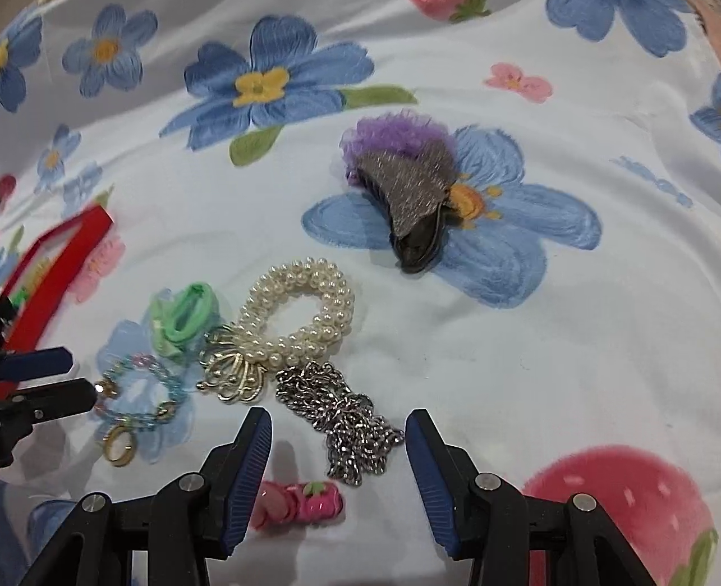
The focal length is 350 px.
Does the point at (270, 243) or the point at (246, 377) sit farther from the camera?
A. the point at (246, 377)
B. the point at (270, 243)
B
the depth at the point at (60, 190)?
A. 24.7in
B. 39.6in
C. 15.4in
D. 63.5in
C
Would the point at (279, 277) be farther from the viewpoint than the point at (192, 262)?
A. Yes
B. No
B
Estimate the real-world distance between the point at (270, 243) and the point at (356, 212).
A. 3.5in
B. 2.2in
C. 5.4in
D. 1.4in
B
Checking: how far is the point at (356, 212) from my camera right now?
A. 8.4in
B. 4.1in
A
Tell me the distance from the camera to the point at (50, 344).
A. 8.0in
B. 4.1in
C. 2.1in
A
